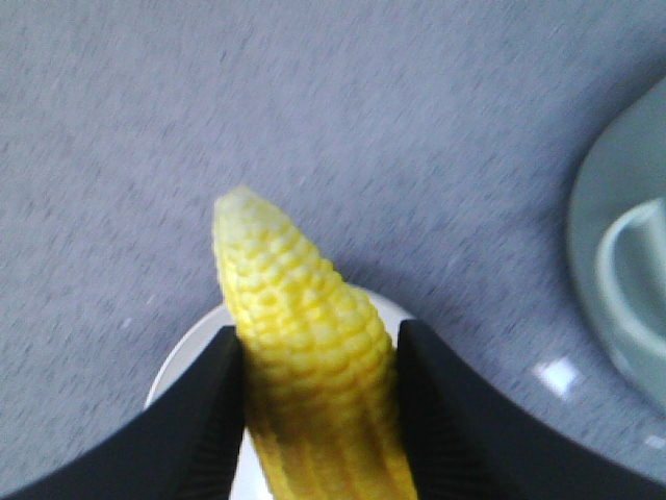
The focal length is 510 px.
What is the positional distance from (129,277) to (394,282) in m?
0.183

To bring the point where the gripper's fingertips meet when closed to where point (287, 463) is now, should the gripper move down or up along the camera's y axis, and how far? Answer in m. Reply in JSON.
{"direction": "down", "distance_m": 0.021}

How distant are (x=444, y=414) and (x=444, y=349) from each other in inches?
0.83

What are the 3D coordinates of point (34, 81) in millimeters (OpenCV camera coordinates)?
(-227, -116, 413)

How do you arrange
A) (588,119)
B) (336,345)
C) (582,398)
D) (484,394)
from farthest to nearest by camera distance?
(588,119)
(582,398)
(336,345)
(484,394)

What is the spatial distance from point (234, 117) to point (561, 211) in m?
0.245

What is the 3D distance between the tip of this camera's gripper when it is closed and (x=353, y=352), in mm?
15

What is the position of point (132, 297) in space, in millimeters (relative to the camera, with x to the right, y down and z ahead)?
(-129, 48, 356)

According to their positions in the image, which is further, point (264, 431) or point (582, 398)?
point (582, 398)

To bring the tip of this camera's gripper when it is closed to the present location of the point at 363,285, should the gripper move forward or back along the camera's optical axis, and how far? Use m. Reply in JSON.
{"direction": "forward", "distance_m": 0.229}

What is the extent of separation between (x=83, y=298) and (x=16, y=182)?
0.108 m

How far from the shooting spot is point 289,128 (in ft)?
1.274

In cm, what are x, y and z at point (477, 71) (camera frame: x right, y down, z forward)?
(11.8, -11.8, 39.4)

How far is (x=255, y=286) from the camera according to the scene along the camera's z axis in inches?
4.25

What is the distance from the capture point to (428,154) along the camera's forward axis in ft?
1.232

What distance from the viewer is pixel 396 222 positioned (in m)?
0.362

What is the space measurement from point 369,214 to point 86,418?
22.9 cm

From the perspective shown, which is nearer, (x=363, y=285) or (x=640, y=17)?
(x=363, y=285)

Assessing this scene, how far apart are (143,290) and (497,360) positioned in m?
0.240

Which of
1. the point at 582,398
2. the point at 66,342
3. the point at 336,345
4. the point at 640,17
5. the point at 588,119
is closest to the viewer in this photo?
the point at 336,345

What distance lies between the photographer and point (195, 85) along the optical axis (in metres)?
0.404

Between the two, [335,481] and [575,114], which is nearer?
[335,481]

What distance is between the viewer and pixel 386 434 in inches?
4.37

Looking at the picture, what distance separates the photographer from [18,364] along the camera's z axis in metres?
0.348

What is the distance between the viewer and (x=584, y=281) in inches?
11.33

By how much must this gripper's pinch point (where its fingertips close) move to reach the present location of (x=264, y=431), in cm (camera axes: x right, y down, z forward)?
(-1.3, 1.5, -0.7)

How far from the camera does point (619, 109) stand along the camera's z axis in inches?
14.65
